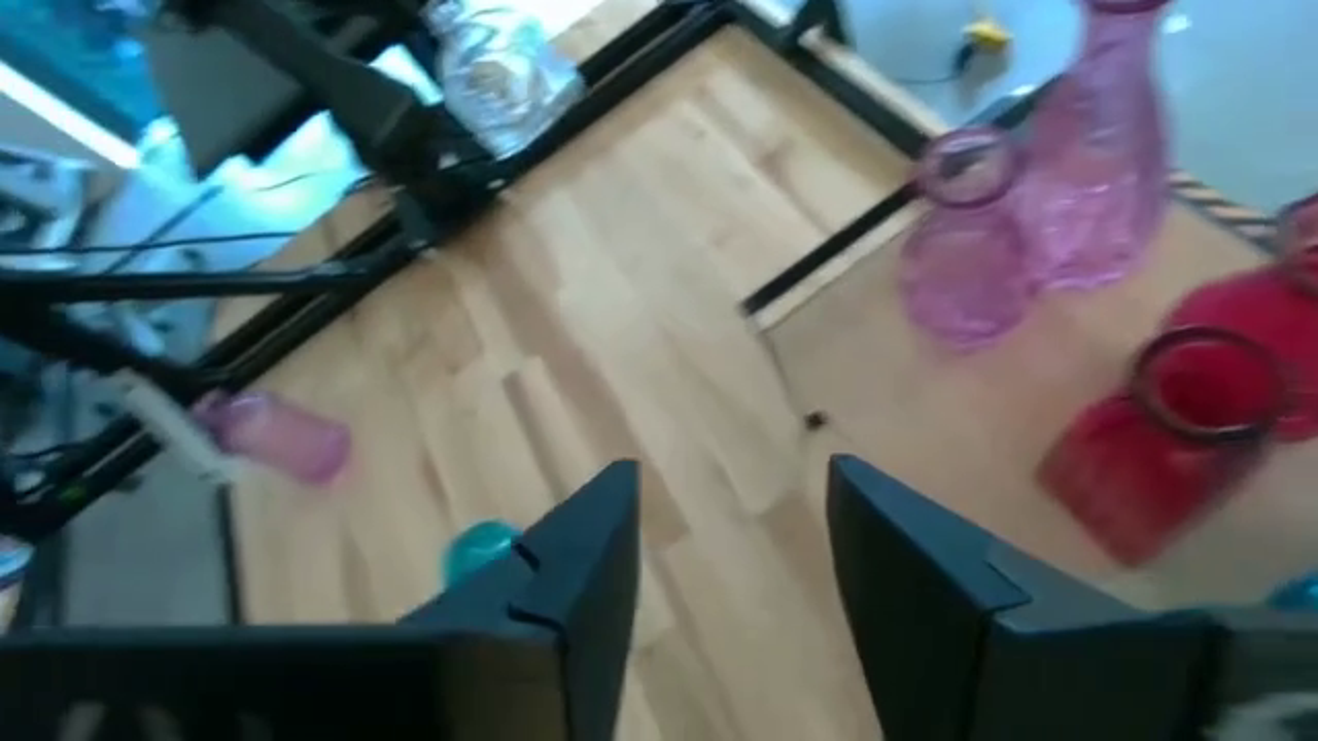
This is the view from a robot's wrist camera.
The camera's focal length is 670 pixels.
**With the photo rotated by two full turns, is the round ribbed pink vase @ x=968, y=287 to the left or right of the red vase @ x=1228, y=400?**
left

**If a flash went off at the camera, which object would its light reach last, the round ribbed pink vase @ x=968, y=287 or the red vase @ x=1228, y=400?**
the round ribbed pink vase

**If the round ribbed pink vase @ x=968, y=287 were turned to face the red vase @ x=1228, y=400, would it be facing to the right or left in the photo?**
right

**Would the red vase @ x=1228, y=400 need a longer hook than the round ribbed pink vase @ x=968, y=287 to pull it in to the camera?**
no

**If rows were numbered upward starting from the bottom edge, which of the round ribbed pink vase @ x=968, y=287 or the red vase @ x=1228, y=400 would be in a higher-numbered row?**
the round ribbed pink vase

